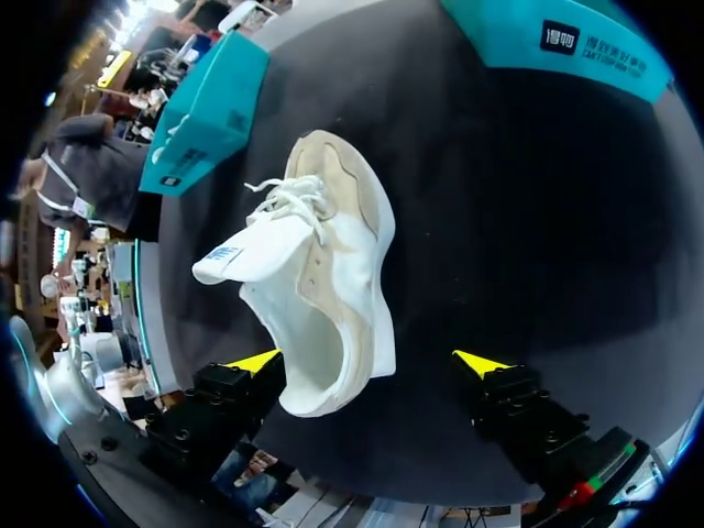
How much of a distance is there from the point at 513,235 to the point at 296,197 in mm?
201

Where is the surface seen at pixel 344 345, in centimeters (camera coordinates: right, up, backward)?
(-1.7, -5.7, -16.8)

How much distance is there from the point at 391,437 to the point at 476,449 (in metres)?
0.115

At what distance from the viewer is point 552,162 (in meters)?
0.168

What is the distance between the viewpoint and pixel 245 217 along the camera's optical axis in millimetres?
341

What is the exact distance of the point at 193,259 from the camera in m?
0.431

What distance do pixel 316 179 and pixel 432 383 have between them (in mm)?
236

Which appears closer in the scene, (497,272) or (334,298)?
(334,298)

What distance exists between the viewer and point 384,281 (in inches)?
9.73

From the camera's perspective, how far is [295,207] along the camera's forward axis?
0.167 metres

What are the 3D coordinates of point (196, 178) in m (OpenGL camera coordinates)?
(-0.414, 0.222, -0.413)

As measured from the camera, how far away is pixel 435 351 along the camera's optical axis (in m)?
0.226

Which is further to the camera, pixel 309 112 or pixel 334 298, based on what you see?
pixel 309 112

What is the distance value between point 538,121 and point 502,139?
61 millimetres

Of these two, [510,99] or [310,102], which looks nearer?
[510,99]

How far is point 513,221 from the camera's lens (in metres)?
0.193

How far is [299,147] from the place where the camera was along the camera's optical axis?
0.692 feet
